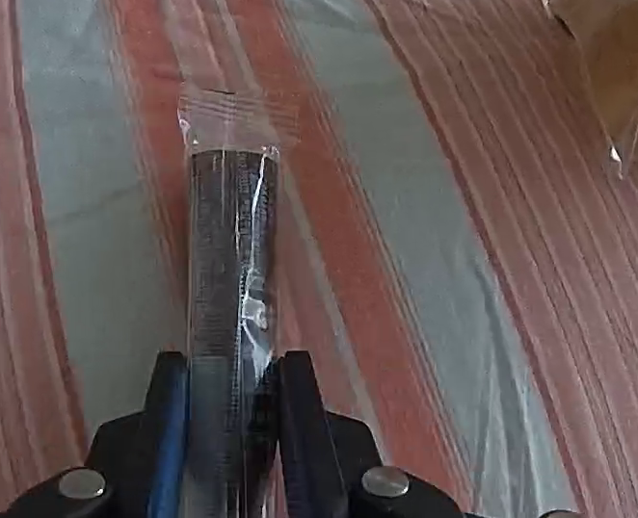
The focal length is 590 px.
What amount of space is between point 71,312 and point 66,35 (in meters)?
0.08

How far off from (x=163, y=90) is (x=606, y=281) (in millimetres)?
136

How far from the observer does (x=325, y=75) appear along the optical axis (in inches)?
6.37

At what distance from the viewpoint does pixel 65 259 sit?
131 millimetres

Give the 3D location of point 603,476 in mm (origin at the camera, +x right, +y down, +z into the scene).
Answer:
(78, 58, 139)

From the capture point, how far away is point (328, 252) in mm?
144

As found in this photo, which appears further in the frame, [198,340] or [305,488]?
[198,340]

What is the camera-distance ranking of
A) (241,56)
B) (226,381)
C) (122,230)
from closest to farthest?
(226,381) < (122,230) < (241,56)

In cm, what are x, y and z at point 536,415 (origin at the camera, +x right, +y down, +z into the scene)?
(5.6, 4.0, 14.1)

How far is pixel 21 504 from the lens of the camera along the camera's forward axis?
69 mm

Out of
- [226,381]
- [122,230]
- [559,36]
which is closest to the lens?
[226,381]

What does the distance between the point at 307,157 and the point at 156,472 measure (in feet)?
0.31

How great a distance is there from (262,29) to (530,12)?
9.8cm

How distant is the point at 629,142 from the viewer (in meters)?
0.16

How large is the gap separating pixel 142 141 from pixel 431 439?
0.10 m

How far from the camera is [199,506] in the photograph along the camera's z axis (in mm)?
108

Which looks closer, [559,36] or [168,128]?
[168,128]

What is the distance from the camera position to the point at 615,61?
5.77 inches

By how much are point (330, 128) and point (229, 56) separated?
3.5cm

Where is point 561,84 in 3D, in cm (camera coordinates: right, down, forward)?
(8.2, -5.5, 17.9)

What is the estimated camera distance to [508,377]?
143 millimetres

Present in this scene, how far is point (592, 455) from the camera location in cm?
14.0

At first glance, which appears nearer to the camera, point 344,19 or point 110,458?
point 110,458
